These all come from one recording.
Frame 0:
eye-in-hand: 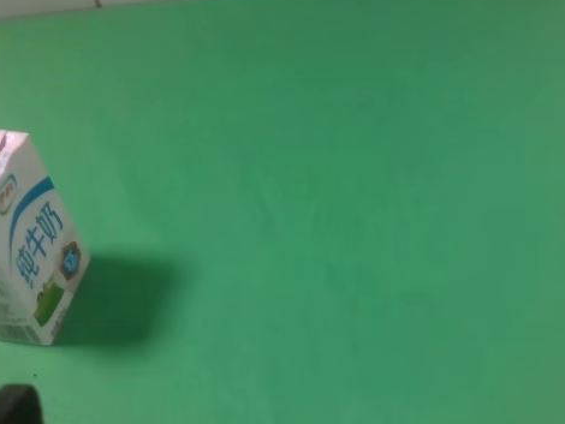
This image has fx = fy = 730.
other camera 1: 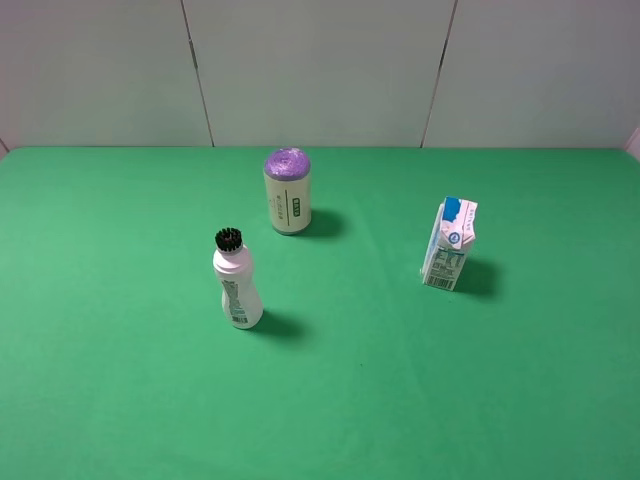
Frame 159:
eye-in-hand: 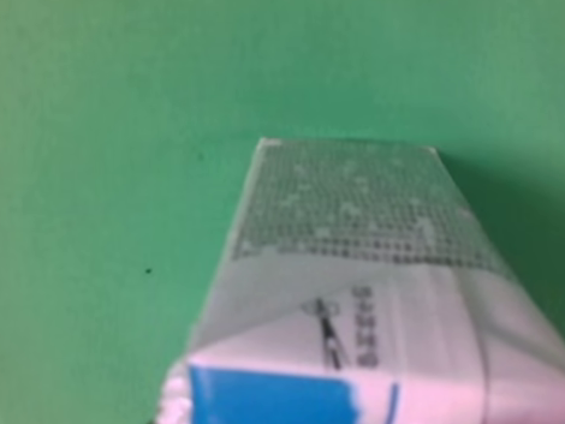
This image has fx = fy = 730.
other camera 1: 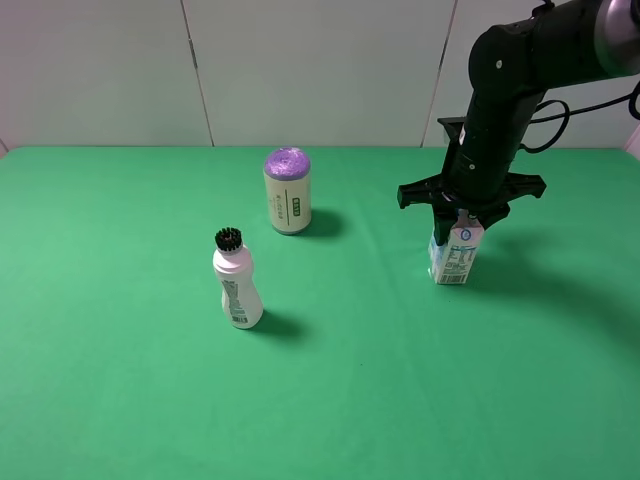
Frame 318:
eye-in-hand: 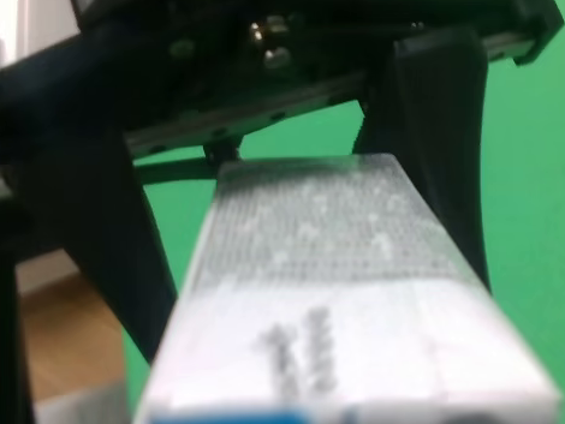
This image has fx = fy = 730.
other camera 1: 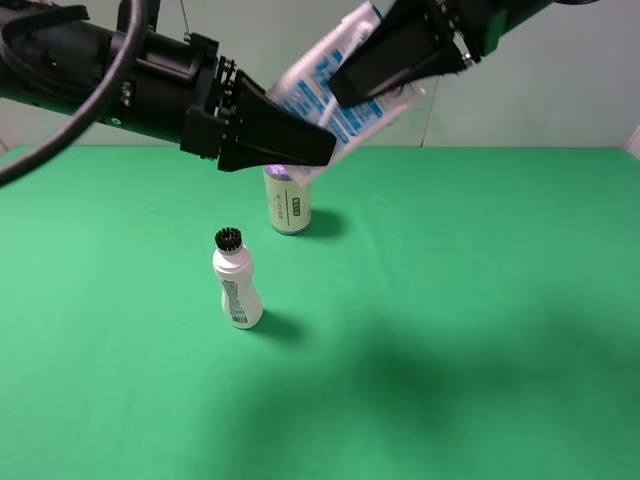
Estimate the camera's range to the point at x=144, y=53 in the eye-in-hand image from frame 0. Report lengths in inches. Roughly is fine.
24
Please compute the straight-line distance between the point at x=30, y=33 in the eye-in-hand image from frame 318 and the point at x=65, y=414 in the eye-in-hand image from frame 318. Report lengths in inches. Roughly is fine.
16
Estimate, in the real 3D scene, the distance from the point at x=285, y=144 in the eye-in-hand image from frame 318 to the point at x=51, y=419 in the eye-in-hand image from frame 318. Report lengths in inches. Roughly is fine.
12
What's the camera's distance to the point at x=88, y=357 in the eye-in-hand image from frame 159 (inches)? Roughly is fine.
8
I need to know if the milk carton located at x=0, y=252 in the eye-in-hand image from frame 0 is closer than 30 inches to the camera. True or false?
true
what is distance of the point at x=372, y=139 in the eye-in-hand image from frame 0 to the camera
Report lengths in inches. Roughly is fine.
21
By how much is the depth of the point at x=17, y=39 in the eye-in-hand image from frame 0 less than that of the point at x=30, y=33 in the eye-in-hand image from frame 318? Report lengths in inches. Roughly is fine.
6
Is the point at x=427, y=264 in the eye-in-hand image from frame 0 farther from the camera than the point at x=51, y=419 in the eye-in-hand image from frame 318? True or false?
false
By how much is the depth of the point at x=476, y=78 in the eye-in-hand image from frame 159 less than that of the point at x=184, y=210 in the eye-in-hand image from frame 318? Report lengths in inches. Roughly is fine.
12
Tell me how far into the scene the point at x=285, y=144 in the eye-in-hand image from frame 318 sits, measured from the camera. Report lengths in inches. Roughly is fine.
19
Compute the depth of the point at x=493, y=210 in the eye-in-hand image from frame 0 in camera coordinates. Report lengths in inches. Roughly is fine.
19
